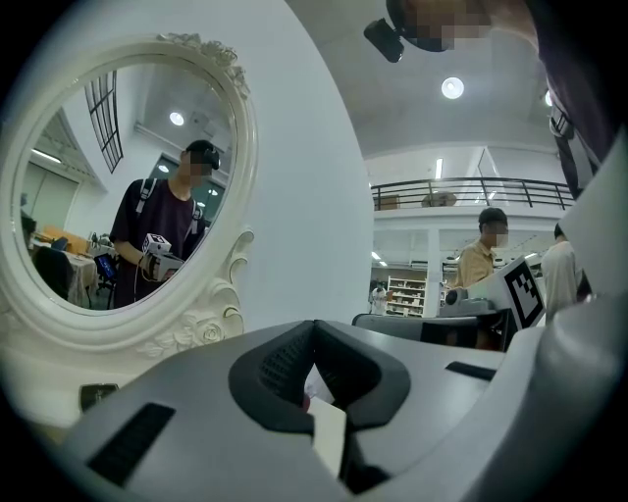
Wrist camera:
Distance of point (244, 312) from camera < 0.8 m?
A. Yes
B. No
A
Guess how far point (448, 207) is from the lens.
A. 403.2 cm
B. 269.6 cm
B
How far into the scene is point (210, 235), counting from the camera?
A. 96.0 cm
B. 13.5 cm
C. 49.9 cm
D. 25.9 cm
D
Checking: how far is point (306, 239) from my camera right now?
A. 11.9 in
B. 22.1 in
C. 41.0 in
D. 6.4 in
B
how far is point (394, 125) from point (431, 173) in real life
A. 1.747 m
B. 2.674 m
A
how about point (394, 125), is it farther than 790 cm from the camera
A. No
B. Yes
A
